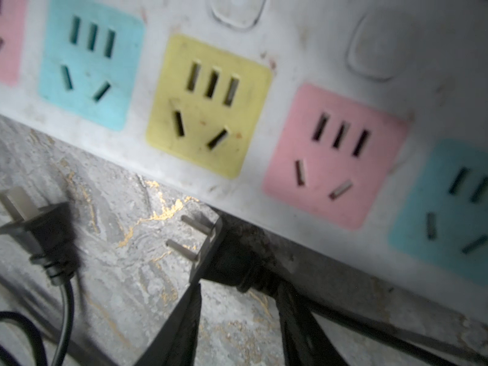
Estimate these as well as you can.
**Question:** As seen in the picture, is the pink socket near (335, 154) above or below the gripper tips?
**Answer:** Above.

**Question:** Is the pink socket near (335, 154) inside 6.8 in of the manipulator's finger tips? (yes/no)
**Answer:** Yes.

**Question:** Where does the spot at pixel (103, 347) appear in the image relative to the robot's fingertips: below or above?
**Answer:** Below.

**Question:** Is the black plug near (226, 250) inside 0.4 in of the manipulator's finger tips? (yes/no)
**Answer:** No.

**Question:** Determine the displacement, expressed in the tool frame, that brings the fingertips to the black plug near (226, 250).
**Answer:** Left by 0.3 in, up by 0.8 in, forward by 0.2 in.

